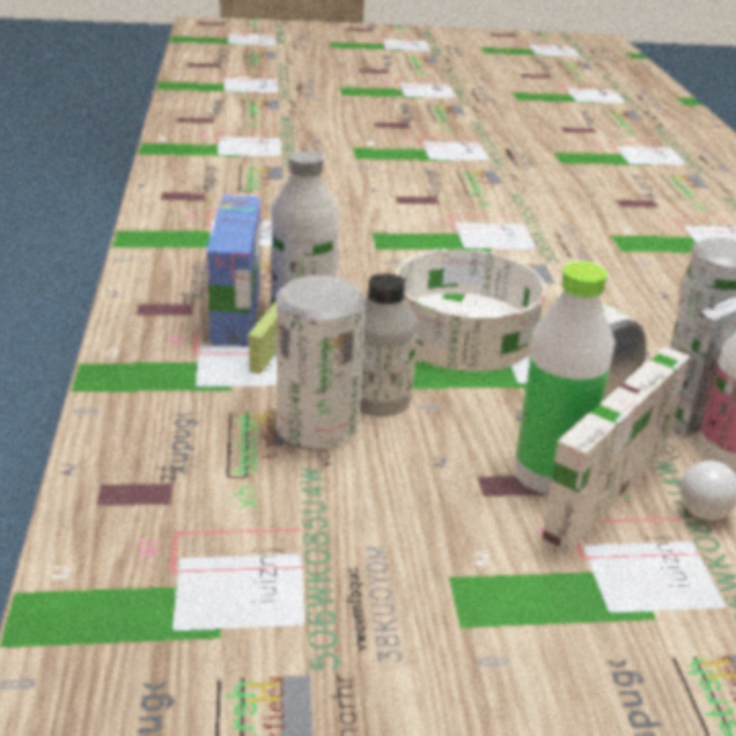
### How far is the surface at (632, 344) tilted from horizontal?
approximately 90 degrees

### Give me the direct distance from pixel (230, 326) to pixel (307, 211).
approximately 12 centimeters

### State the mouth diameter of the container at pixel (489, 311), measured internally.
approximately 13 centimeters

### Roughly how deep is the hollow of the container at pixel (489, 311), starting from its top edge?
approximately 5 centimeters

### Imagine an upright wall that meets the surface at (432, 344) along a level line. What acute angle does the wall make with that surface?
approximately 1 degree

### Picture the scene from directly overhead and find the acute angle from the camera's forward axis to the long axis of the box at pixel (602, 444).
approximately 37 degrees

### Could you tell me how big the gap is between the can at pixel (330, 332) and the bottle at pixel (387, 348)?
approximately 1 centimeter

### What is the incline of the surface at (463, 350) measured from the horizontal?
approximately 89 degrees

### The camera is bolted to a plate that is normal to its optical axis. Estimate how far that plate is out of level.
approximately 58 degrees

